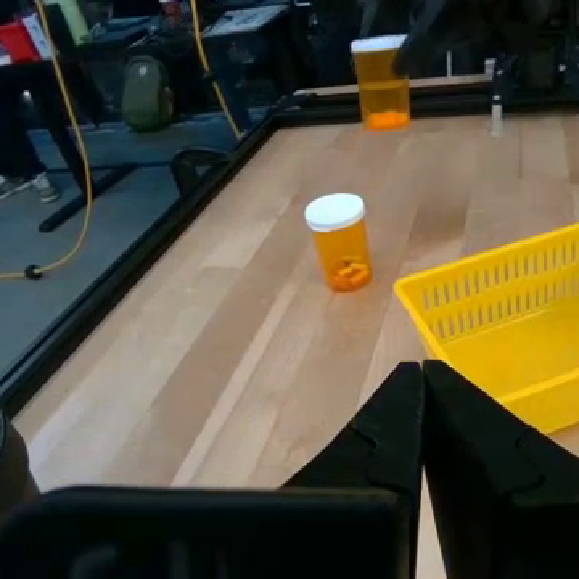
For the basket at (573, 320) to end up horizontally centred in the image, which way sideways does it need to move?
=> Left
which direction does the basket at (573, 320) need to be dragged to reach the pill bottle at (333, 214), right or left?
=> Left
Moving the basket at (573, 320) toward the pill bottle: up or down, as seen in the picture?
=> Up
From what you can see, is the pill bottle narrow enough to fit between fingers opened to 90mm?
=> Yes
